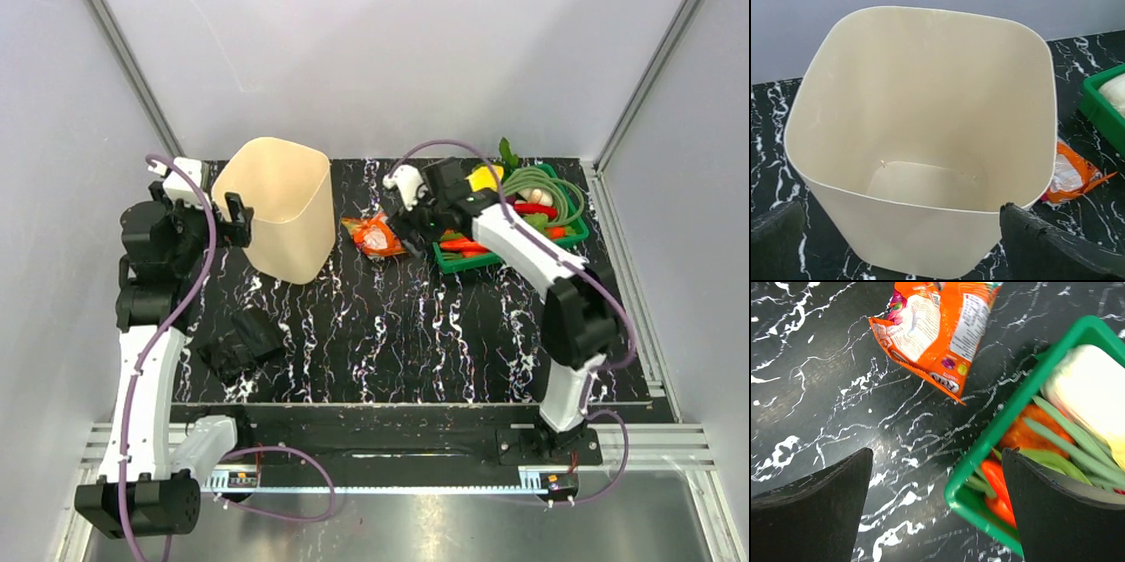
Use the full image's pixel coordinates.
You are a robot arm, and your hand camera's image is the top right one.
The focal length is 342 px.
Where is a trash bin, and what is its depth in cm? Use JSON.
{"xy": [919, 136], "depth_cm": 47.5}
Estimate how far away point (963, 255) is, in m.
0.328
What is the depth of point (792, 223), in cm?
13.4
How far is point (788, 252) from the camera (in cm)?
12.9
